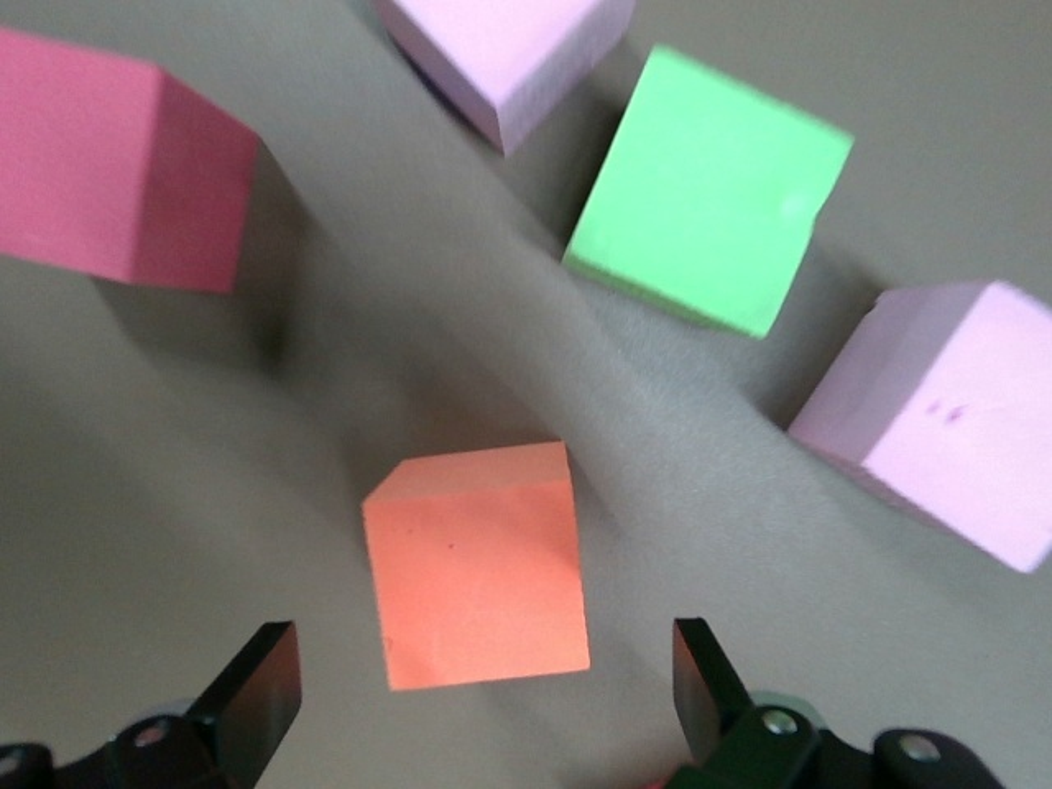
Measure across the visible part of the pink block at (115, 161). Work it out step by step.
Real size ≈ 6.0 cm
Opposite edges: (89, 274), (139, 61)
Size in the image = √((139 − 89)² + (274 − 61)²) = 219 px
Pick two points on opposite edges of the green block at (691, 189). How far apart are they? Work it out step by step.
Real size ≈ 5.8 cm
Opposite edges: (609, 154), (808, 239)
Size in the image = √((808 − 609)² + (239 − 154)²) = 216 px
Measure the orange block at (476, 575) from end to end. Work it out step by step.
Real size ≈ 7.4 cm
Opposite edges: (462, 454), (488, 679)
Size in the image = √((488 − 462)² + (679 − 454)²) = 226 px
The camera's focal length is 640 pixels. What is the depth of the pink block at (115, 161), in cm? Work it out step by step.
Distance from the camera = focal length × real size / size in the image = 640 × 6.0 / 219 = 17.5 cm
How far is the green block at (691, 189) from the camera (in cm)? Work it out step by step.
Distance from the camera = focal length × real size / size in the image = 640 × 5.8 / 216 = 17.2 cm
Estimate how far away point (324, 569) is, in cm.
24.7
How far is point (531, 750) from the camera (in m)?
0.254
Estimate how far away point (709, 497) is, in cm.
24.0
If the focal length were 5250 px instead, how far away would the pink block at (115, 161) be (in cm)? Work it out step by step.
Distance from the camera = focal length × real size / size in the image = 5250 × 6.0 / 219 = 143.8 cm
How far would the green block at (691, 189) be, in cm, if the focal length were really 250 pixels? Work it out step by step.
Distance from the camera = focal length × real size / size in the image = 250 × 5.8 / 216 = 6.7 cm
